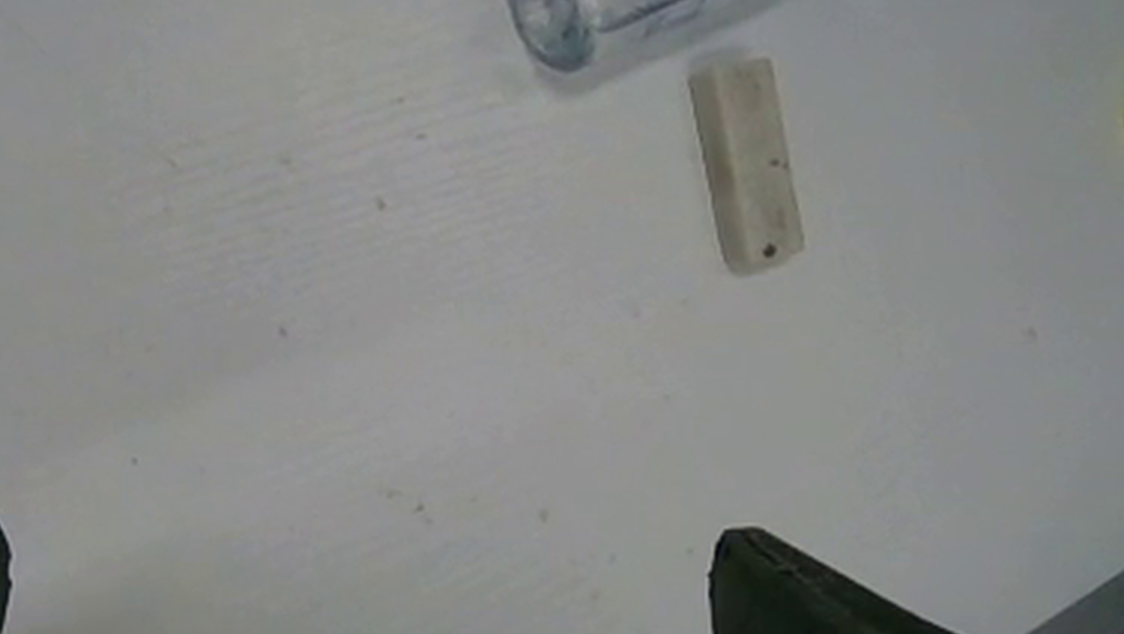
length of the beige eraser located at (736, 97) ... 2.2 in
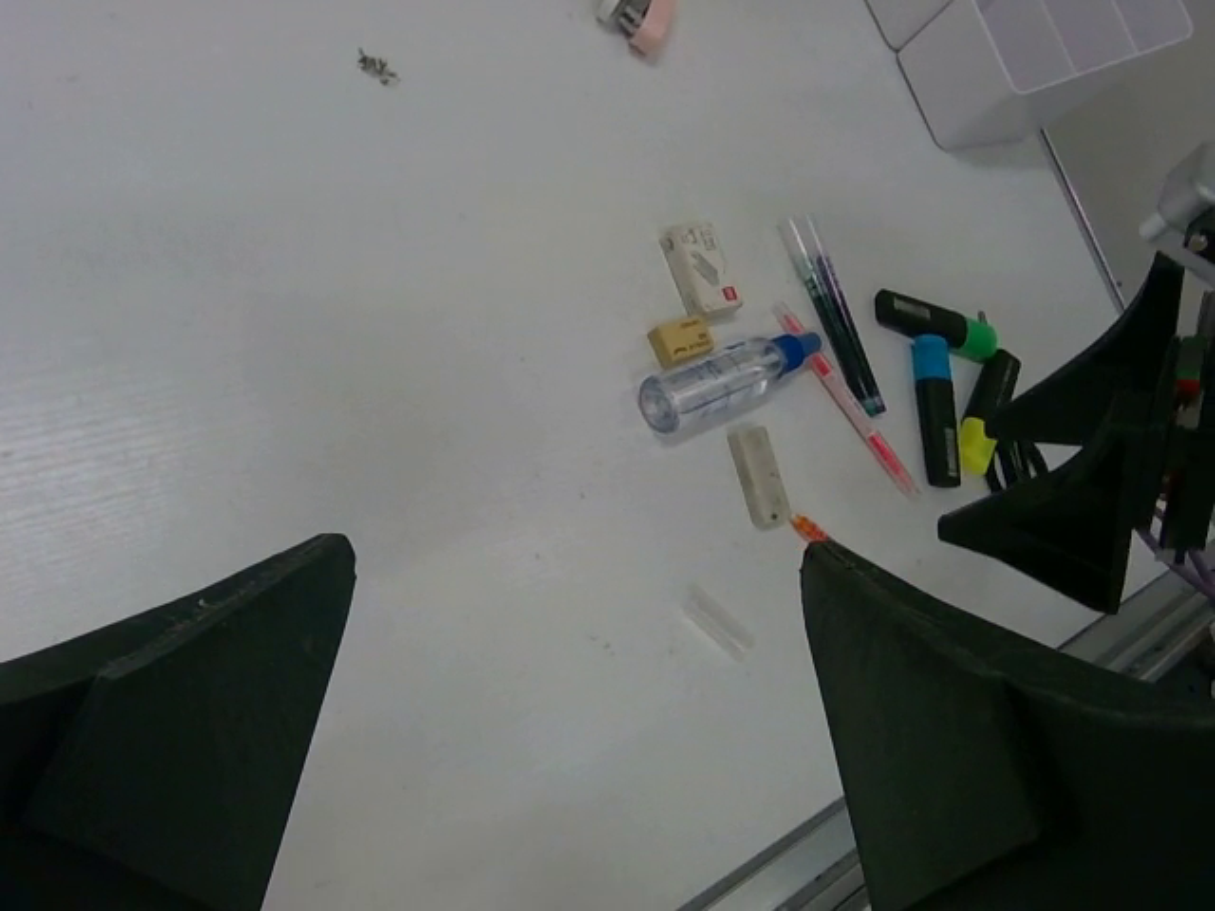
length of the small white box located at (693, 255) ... 2.2 in
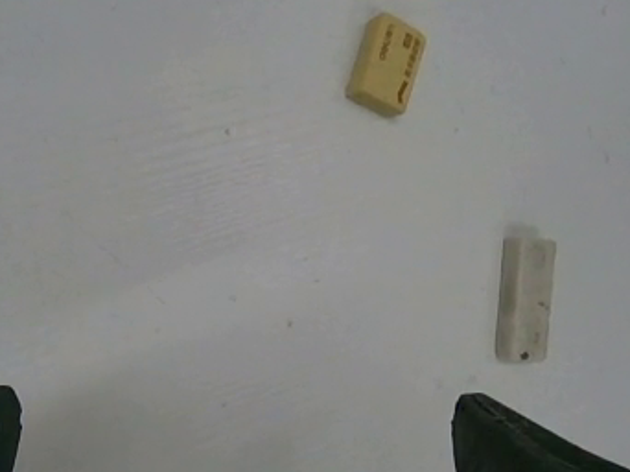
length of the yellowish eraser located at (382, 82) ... 1.3 in
